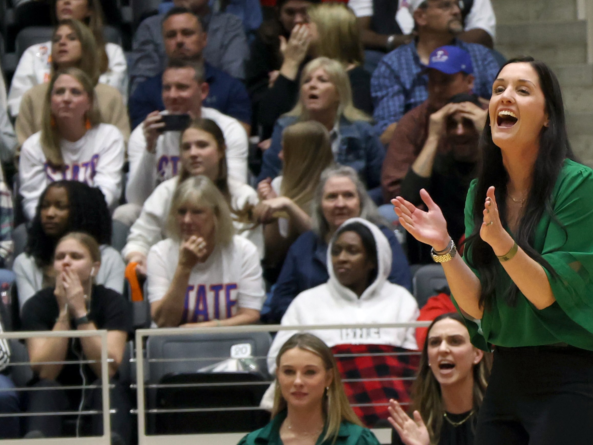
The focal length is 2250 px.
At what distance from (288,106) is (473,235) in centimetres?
830

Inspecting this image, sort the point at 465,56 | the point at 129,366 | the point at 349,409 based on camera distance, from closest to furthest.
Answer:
the point at 349,409 → the point at 129,366 → the point at 465,56

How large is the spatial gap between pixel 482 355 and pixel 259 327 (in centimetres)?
85

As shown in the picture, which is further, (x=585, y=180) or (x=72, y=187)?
(x=72, y=187)

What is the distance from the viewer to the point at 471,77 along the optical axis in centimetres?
1157

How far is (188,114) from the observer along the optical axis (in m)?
12.0

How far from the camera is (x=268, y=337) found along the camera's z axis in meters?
9.79

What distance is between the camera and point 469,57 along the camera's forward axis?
11667 millimetres

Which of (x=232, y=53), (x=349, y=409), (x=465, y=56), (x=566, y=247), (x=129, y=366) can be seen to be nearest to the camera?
(x=566, y=247)

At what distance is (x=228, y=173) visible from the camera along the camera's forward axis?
11.6 metres

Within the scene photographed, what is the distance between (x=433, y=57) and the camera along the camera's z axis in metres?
11.6

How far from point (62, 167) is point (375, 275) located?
276 centimetres

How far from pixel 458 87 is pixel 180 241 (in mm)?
1899

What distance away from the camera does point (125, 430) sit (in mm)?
9267

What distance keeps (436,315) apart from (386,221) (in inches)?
49.5

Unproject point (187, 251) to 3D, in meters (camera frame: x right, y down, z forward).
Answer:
(-0.49, 0.13, 10.02)

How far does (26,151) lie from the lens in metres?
12.1

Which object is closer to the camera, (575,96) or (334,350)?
(334,350)

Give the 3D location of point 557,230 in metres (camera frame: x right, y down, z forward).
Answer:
(0.52, 0.01, 4.48)

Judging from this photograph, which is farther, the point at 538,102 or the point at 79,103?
the point at 79,103

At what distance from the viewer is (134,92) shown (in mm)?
13298

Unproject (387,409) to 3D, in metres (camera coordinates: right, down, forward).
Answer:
(0.37, 0.75, 9.10)

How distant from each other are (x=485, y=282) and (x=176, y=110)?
766 cm
